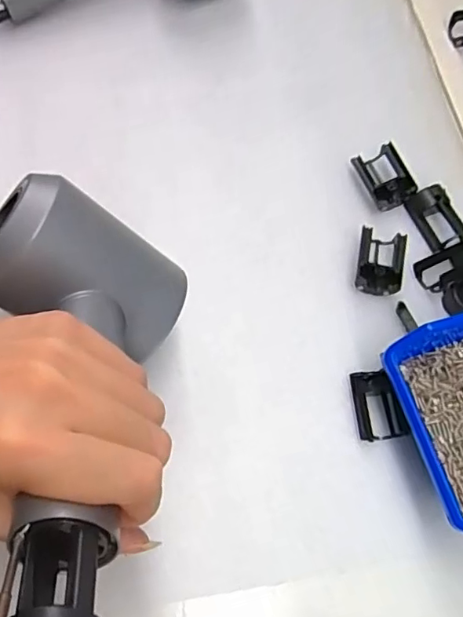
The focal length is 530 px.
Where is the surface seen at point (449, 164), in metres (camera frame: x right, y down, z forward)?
(0.158, -0.103, 0.422)

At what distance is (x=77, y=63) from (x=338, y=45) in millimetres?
216

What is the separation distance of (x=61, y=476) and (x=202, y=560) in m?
0.166

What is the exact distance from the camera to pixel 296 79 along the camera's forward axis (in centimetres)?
45.3

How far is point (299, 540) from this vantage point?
0.983 feet

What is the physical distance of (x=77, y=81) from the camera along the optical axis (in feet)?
1.484

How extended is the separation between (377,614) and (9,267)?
0.272 m

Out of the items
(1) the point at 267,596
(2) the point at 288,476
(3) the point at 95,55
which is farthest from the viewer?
(3) the point at 95,55

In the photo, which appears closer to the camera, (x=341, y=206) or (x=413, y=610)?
(x=413, y=610)

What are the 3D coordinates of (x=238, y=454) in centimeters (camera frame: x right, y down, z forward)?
(0.4, 9.1, 32.0)

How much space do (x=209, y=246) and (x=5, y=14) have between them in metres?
0.265

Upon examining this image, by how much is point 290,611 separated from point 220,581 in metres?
0.042

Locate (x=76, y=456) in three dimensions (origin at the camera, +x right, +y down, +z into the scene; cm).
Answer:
(-5.0, 4.7, 16.0)

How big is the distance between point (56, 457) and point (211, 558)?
172 millimetres

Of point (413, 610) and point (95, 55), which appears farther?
point (95, 55)

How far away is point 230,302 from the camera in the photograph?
0.374 metres

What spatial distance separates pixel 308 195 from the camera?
0.414 m

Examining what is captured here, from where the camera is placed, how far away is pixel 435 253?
0.387 meters

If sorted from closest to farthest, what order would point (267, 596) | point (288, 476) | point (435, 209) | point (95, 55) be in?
point (267, 596) → point (288, 476) → point (435, 209) → point (95, 55)

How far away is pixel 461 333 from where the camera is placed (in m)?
0.323

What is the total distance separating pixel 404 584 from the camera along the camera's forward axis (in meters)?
0.295

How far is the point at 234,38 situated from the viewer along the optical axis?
47.1 cm

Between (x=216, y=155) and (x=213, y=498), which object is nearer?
(x=213, y=498)
